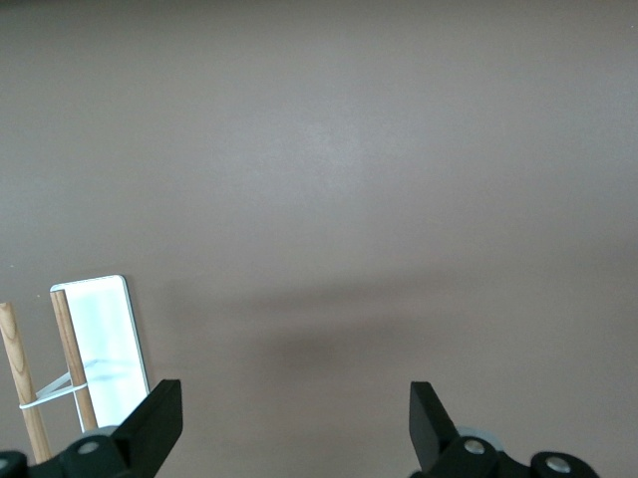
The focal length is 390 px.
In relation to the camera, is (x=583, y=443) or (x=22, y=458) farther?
(x=583, y=443)

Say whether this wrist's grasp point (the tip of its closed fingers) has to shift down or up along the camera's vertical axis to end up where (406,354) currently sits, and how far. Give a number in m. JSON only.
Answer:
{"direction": "down", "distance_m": 0.096}

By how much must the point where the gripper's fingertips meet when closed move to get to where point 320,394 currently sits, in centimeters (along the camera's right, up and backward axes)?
(0.8, -15.9, -39.7)

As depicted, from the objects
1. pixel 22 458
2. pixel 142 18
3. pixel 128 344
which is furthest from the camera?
pixel 128 344

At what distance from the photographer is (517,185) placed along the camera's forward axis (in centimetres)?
52.1

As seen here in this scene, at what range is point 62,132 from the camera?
0.524 meters

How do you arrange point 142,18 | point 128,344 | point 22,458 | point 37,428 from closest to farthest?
point 22,458, point 37,428, point 142,18, point 128,344

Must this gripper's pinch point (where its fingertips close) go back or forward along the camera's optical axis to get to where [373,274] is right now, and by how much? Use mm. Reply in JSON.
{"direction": "forward", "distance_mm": 375}

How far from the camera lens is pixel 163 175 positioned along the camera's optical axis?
52.8 centimetres

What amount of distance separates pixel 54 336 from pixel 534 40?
781mm

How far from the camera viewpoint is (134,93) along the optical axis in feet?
1.693

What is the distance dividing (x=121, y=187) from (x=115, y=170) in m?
0.024

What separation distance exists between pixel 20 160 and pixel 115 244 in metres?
0.172

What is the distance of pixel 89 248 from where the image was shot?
21.36 inches

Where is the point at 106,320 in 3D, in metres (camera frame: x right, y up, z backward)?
(-0.309, -0.110, -0.549)

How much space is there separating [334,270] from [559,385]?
36.7 centimetres

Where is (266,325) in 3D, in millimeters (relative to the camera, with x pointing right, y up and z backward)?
(-79, -117, -550)

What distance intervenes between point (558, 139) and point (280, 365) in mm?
494

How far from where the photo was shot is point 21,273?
1.801 ft

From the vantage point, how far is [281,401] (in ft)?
1.849

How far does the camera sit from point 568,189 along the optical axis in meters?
0.521

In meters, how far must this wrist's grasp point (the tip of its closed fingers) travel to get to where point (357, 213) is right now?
0.384

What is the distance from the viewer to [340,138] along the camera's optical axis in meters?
0.518

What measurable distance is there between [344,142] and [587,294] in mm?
400

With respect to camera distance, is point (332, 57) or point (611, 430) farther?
point (611, 430)

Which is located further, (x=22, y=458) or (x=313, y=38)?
(x=313, y=38)

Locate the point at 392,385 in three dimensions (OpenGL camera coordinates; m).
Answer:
(0.101, -0.207, -0.558)
